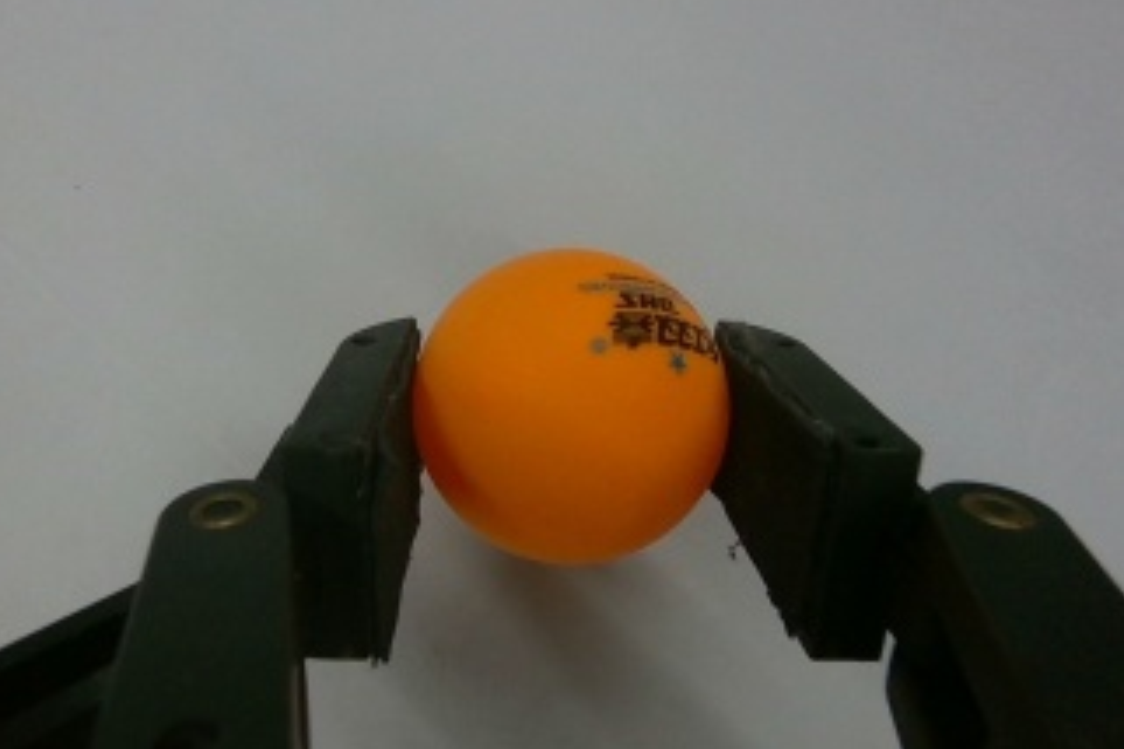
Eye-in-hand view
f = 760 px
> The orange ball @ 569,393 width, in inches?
1.4
